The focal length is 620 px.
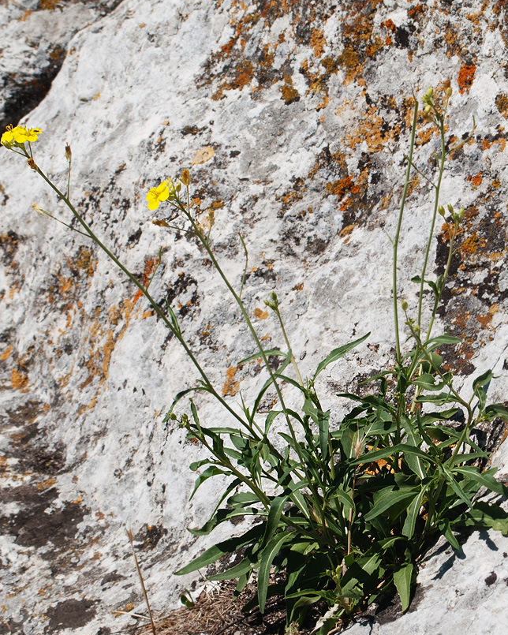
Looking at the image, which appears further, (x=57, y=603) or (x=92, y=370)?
(x=92, y=370)

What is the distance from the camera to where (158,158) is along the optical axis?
384 cm

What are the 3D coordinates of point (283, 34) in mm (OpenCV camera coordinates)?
(177, -1692, 3635)

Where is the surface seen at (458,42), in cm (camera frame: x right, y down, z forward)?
(99, -133, 297)

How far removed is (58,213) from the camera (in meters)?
4.33

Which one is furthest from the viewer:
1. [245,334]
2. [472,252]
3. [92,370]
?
[92,370]

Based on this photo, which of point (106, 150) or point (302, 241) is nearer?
point (302, 241)

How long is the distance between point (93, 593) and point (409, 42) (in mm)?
3083

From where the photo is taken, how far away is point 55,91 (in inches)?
193

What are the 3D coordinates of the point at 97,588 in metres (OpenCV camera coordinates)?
(-0.72, 1.24, 2.88)

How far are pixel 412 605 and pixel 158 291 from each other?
2175 mm

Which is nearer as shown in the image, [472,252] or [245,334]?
[472,252]

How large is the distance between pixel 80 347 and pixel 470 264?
97.9 inches

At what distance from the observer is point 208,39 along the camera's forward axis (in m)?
3.97

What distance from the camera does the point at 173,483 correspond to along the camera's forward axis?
3024 millimetres

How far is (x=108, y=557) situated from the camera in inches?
120

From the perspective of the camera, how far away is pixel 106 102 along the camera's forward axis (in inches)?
173

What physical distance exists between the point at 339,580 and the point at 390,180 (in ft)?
6.30

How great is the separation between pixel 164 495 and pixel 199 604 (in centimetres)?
65

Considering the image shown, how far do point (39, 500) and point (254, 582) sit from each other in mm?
1499

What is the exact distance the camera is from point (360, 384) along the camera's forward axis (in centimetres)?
240

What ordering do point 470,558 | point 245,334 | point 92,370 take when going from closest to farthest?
point 470,558 → point 245,334 → point 92,370

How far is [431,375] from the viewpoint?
7.04 feet
